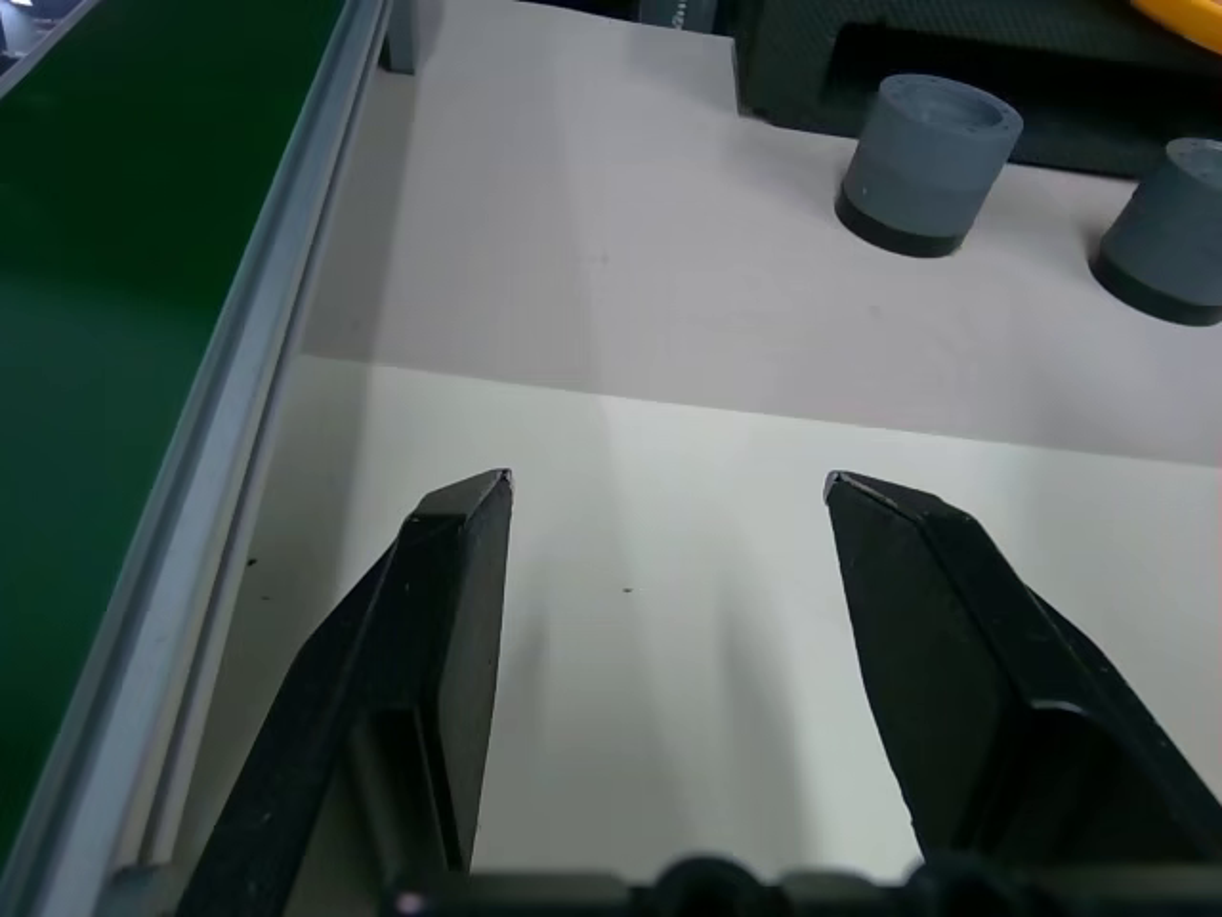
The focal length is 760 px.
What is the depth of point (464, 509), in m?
0.08
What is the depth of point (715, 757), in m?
0.16
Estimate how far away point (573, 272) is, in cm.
27.1
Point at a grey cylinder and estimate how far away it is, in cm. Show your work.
Location: (936, 144)
Edges: (894, 250), (960, 85)
Size in pixels = √((960 - 894)² + (250 - 85)²) = 178 px
Real size ≈ 7.2 cm
Distance from the camera = focal length · real size / size in pixels = 760 · 7.2 / 178 = 30.7 cm
